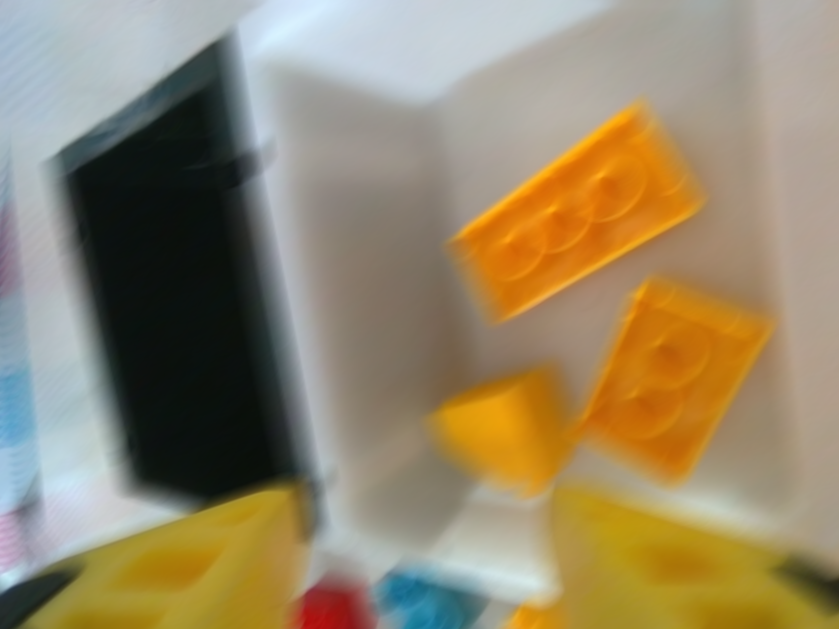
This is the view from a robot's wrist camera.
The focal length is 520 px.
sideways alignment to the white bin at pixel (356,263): Left 0.7 inches
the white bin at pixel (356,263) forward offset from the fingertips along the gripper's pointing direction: 2.9 inches
